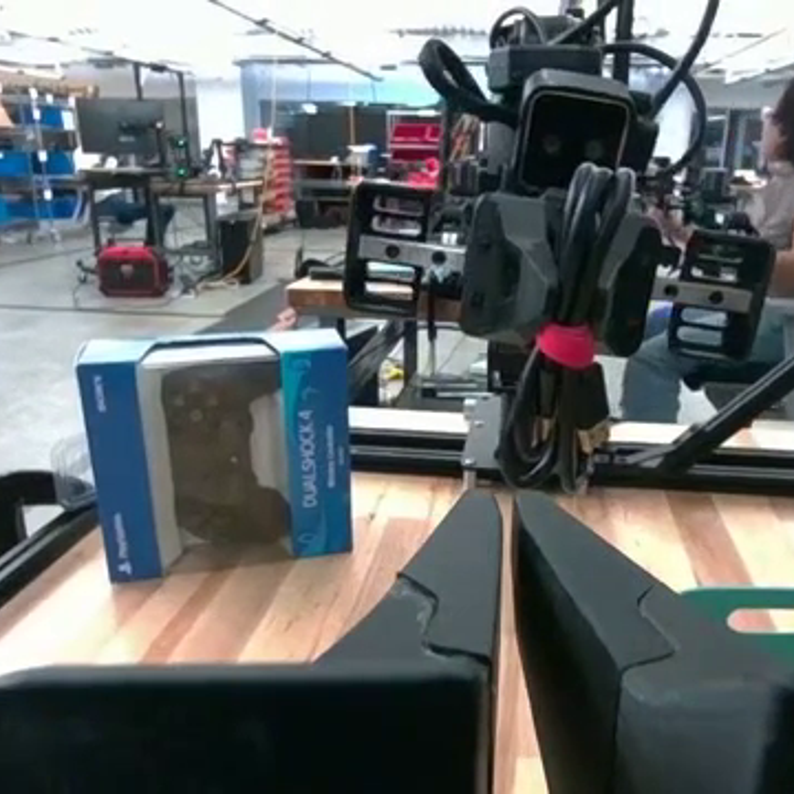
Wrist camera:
1. Depth reading at the blue box at column 219, row 406? I need it in cm.
About 51.0 cm
2. Can I get the width of the blue box at column 219, row 406? I need it in cm.
About 17.4 cm
